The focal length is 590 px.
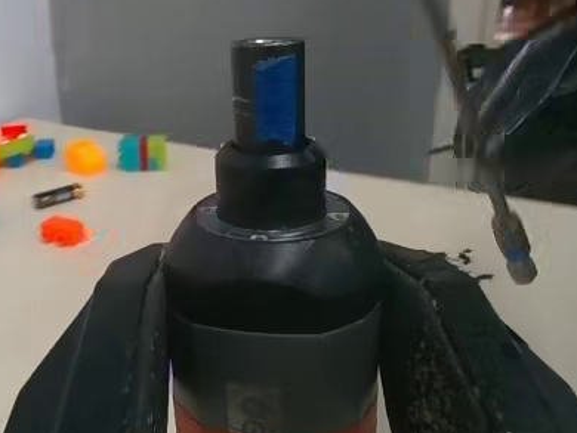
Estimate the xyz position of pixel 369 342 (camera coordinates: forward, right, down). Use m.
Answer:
(0.087, 0.011, 0.018)

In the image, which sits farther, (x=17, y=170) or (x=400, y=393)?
(x=17, y=170)

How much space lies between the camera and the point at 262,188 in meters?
0.080

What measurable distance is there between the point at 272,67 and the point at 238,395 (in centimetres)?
4.6

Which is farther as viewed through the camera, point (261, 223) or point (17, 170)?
point (17, 170)

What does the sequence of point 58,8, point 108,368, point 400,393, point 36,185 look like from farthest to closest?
point 58,8, point 36,185, point 400,393, point 108,368

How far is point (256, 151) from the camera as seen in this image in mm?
80

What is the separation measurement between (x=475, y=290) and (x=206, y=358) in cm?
3.8

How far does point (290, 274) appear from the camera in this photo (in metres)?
0.079

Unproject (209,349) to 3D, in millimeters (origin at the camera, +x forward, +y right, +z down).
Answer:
(83, -11, 19)

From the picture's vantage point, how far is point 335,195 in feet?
0.305

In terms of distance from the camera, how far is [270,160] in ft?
0.262

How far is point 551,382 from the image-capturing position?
68 mm

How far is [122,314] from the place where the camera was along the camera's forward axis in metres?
0.076

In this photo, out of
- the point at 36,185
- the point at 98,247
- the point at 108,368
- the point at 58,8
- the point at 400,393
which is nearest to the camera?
the point at 108,368

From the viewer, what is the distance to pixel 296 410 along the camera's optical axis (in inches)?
3.31

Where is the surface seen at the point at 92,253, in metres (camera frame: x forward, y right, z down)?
(0.460, -0.155, 0.030)

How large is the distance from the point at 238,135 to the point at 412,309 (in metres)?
0.033

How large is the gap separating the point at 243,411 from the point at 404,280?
0.030 m

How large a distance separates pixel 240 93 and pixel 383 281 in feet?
0.113

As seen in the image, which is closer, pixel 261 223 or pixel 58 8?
pixel 261 223

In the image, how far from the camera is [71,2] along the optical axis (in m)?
0.870
